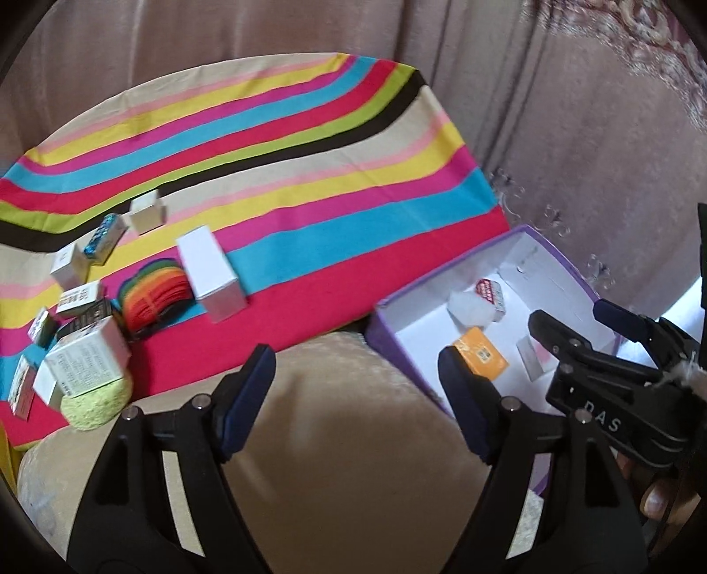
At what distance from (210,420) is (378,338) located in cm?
18.6

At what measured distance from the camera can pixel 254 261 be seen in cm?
26.0

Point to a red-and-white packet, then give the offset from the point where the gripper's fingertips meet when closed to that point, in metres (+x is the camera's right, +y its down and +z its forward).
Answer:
(490, 292), offset (0.200, -0.011, 0.241)

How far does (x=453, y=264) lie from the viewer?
11.25 inches

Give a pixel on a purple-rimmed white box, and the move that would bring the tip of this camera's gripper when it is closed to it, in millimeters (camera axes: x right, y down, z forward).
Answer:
(446,278), offset (103, -32, 172)

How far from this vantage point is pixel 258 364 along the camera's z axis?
0.095 meters

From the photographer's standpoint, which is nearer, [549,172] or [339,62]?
[339,62]

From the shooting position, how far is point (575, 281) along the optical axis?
312 millimetres

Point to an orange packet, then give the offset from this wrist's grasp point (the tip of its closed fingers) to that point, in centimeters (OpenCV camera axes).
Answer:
[483,355], offset (16.0, 6.5, 17.6)

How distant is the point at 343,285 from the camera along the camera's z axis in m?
0.255

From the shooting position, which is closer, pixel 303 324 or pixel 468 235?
pixel 303 324

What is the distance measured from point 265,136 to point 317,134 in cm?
10.0

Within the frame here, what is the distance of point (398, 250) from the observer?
29.3cm

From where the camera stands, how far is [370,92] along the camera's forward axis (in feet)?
1.493

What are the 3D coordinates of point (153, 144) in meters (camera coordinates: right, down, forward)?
(-0.414, -0.269, 0.388)

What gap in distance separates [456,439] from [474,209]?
0.321 meters

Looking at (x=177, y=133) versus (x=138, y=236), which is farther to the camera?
(x=177, y=133)

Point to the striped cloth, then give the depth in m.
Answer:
(309,186), 0.353 m

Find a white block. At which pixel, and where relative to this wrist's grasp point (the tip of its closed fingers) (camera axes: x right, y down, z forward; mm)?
(471, 307), offset (154, 7, 210)

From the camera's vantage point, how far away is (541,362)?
0.302m

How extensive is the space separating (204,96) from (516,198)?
3.464ft

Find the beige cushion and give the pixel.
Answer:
(336,441)

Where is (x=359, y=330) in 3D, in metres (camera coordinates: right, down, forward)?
(0.003, 0.051, 0.256)
